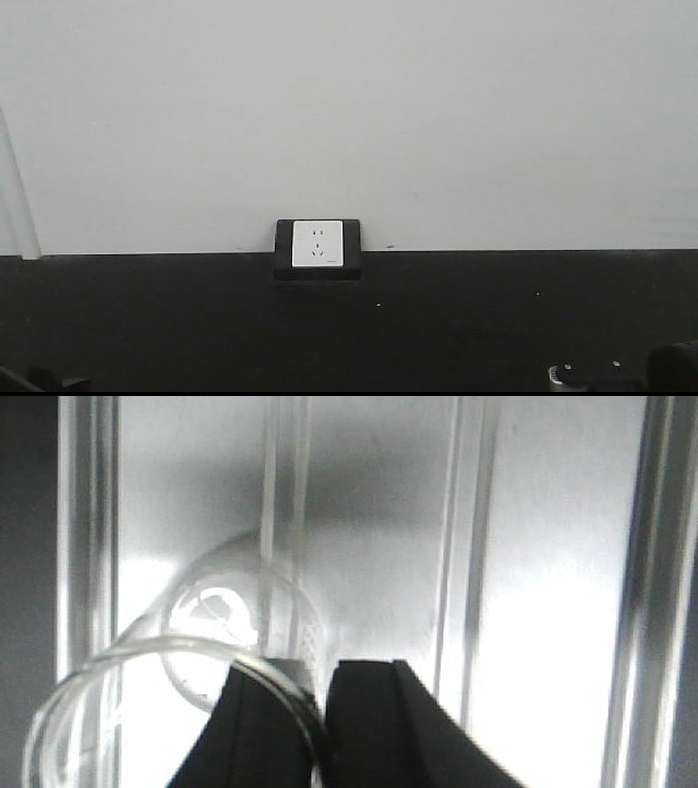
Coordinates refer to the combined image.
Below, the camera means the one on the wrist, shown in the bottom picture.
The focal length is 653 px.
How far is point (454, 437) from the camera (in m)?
0.155
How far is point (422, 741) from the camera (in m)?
0.083
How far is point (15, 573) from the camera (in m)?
0.165
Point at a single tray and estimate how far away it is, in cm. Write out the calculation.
Location: (553, 504)
Edges: (60, 544), (693, 550)
Span in the image = √((693 - 60)² + (550 - 544)²) = 633 px
Real span ≈ 15.1 cm
Distance = focal length × real span / span in the image = 653 × 15.1 / 633 = 15.6 cm
